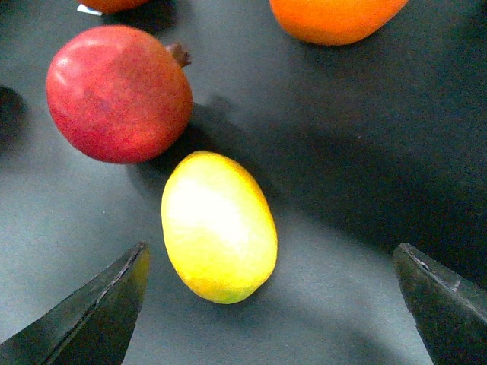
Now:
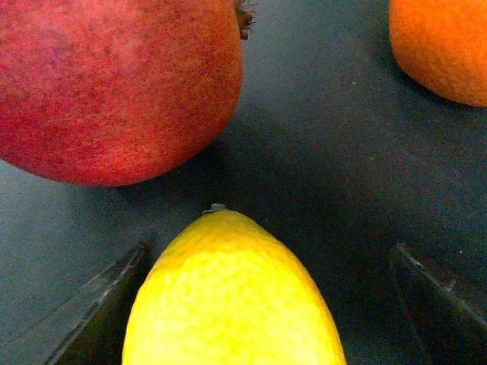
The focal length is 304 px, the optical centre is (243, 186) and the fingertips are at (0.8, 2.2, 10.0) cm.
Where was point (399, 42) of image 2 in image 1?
[286, 25]
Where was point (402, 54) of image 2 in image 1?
[292, 31]
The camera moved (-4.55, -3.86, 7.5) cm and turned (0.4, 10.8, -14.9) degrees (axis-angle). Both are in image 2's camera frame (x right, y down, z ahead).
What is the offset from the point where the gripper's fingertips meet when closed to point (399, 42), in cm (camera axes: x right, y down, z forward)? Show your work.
Match in image 1: (286, 25)
Lens distortion: small
With the camera's turn undone = (286, 25) rotated by (-0.4, -10.8, 14.9) degrees = (268, 40)
Parallax in x = 268 - 399 = -131 px
Pixels from centre = 268 - 243 = 25 px
Depth = (focal length · move right - pixels from centre · move ahead) / parallax = (304 · (-4.55) - 25 · 7.5) / (-131) = (-1383.2 - 187.5) / (-131) = -1570.7 / (-131) = 12.0 cm
Right of the camera = (x - centre x) · depth / focal length = (399 - 243) · 12.0 / 304 = 6.2 cm
Down from the camera = (y - centre y) · depth / focal length = (42 - 186) · 12.0 / 304 = -5.7 cm
Offset = (right, down, depth) - fingertips = (6.2, -5.7, 12.0) - (0.8, 2.2, 10.0) = (5.4, -7.9, 2.0) cm
Between the fingers? no
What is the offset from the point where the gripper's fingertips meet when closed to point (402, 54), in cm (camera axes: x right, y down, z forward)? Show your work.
Match in image 1: (292, 31)
Lens distortion: small
With the camera's turn undone = (292, 31) rotated by (-0.4, -10.8, 14.9) degrees = (272, 47)
Parallax in x = 272 - 402 = -130 px
Pixels from centre = 272 - 243 = 29 px
Depth = (focal length · move right - pixels from centre · move ahead) / parallax = (304 · (-4.55) - 29 · 7.5) / (-130) = (-1383.2 - 217.5) / (-130) = -1600.7 / (-130) = 12.3 cm
Right of the camera = (x - centre x) · depth / focal length = (402 - 243) · 12.3 / 304 = 6.4 cm
Down from the camera = (y - centre y) · depth / focal length = (54 - 186) · 12.3 / 304 = -5.3 cm
Offset = (right, down, depth) - fingertips = (6.4, -5.3, 12.3) - (0.8, 2.2, 10.0) = (5.6, -7.5, 2.3) cm
Between the fingers? no
